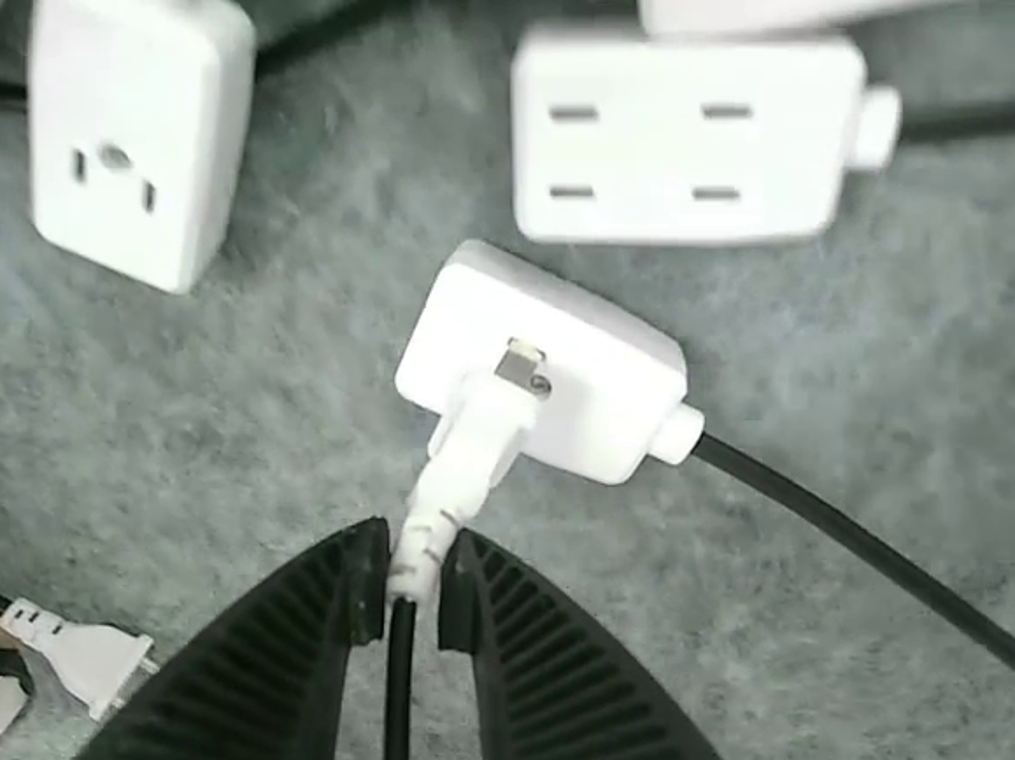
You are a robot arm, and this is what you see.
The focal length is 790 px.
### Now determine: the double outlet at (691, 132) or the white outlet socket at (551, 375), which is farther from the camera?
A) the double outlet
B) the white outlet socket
B

